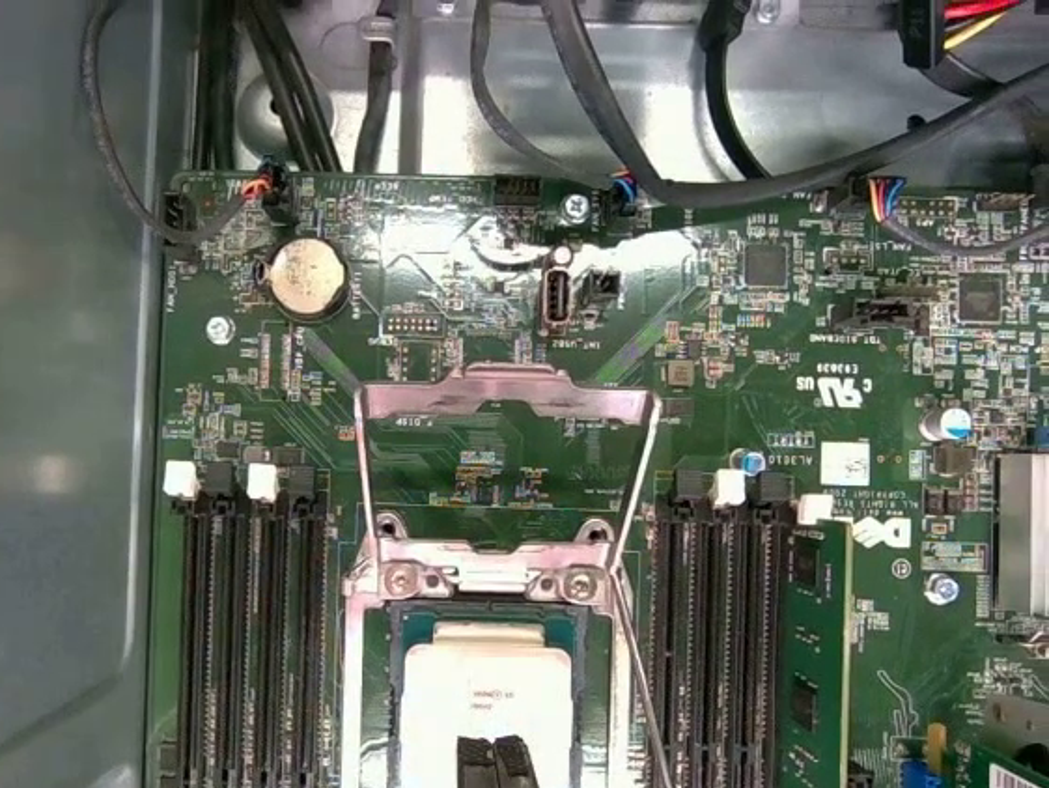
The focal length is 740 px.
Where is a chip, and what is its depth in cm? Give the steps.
Position in the image: (486, 680)
Edges: (398, 716), (573, 716)
Size in pixels = 573 − 398 = 175 px
True size ≈ 4.5 cm
Distance = focal length × true size / size in pixels = 740 × 4.5 / 175 = 19.0 cm
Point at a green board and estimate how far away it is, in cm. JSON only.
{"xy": [751, 357], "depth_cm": 19.7}
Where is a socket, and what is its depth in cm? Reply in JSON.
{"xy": [400, 708], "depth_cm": 19.0}
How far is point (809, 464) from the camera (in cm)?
19.7
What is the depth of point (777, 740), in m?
0.19
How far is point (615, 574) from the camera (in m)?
0.19
